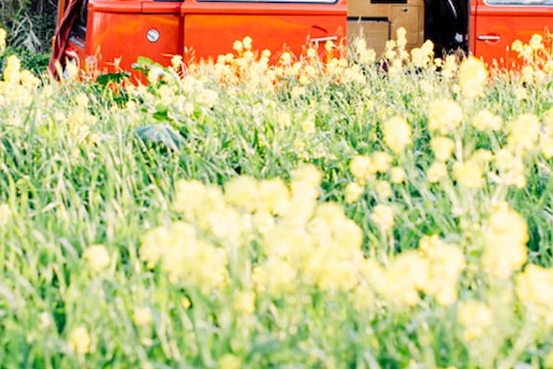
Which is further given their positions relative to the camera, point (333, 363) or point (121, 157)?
point (121, 157)

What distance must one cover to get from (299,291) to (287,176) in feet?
6.62

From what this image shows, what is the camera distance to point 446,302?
197 centimetres

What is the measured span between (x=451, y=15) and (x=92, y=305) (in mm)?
7181

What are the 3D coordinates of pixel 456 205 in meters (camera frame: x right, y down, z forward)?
(0.53, 0.06, 2.95)

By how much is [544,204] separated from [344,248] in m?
2.06

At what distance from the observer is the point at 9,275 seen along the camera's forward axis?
2.97 meters

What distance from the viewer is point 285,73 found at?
695 cm

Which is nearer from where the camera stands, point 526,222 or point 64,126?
point 526,222

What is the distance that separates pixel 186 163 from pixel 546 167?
1529 millimetres

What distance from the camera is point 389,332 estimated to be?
2461 millimetres

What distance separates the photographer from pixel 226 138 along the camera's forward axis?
15.3 ft

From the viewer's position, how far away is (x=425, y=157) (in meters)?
4.68

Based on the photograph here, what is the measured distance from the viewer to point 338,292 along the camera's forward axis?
2.37m

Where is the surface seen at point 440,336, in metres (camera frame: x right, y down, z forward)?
(0.40, 0.37, 2.49)

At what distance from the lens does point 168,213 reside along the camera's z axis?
343 centimetres

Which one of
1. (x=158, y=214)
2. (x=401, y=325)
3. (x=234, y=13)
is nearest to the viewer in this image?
(x=401, y=325)

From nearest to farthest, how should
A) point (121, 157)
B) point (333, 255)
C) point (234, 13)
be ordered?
point (333, 255), point (121, 157), point (234, 13)

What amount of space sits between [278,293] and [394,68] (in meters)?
4.37

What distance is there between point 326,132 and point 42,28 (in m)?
12.7

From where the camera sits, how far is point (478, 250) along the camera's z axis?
2821mm

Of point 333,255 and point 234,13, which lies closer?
point 333,255

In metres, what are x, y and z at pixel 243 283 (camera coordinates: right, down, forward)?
(-0.08, 0.23, 2.38)
